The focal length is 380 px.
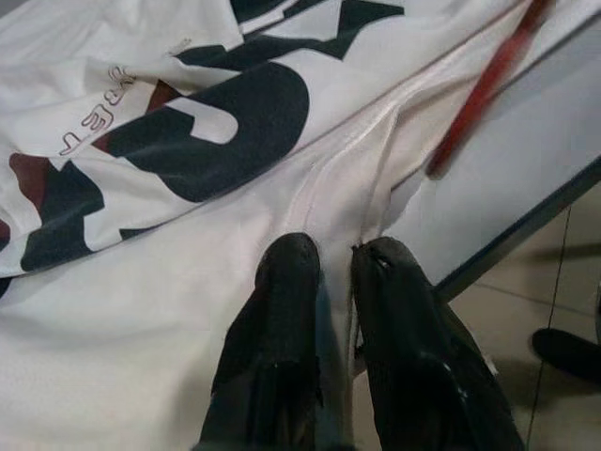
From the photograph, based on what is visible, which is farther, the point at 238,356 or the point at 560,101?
the point at 560,101

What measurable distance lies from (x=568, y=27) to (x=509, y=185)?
0.059m

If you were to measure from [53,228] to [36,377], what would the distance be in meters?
0.061

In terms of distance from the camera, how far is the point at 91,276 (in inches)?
5.39

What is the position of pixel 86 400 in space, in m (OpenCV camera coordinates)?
(-0.063, 0.051, 0.111)

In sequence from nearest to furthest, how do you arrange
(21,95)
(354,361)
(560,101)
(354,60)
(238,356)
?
(238,356)
(354,361)
(560,101)
(354,60)
(21,95)

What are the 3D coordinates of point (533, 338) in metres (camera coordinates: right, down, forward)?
(0.479, 0.236, 0.800)

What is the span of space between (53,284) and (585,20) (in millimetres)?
203

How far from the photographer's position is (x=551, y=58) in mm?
124

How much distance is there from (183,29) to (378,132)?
0.147 meters

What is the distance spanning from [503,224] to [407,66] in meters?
0.064

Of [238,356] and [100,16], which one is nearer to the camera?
[238,356]

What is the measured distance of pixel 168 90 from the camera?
17.0 cm

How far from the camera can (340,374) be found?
0.304 ft

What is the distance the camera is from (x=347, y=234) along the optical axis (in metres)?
0.114

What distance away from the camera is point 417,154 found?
0.125 m

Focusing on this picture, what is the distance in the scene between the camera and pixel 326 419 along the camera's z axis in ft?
0.290

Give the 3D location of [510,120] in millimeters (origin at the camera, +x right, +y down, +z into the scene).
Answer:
(65, -33, 121)

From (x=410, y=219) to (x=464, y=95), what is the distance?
0.049 meters

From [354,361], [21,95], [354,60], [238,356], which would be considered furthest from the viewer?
[21,95]

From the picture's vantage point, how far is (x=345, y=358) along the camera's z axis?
94 millimetres

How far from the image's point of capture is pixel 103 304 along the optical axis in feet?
0.424

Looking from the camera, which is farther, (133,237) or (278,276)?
(133,237)
